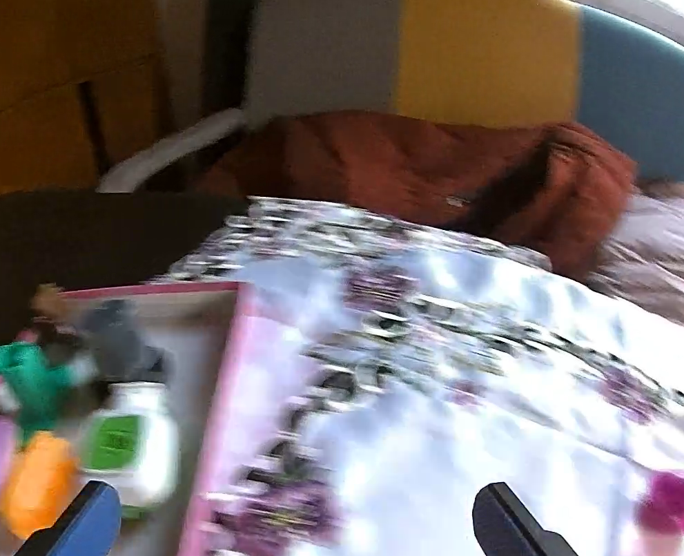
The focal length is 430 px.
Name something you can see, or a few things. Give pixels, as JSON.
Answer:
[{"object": "tray", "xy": [189, 499]}]

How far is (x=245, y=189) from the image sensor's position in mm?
760

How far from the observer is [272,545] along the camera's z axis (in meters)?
0.176

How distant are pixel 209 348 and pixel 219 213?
224mm

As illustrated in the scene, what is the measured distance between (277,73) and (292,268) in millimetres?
736

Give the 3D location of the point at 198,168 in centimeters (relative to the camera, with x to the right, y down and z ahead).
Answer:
(-31.5, -25.9, 90.7)

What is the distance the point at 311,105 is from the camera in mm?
919

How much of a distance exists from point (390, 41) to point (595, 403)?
80.8 cm

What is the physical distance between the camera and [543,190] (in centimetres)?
54.4

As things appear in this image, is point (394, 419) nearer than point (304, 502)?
No

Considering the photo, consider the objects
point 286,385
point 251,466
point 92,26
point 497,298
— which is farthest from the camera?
point 92,26

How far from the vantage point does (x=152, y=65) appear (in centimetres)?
121.5

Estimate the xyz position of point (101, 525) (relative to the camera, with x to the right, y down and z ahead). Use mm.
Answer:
(-59, 59, 79)

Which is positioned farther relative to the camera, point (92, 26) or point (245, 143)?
point (92, 26)

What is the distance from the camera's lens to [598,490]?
207 mm

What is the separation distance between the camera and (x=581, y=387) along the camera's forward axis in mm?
275

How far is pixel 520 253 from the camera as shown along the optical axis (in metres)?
0.429

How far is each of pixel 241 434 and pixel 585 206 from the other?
544 millimetres
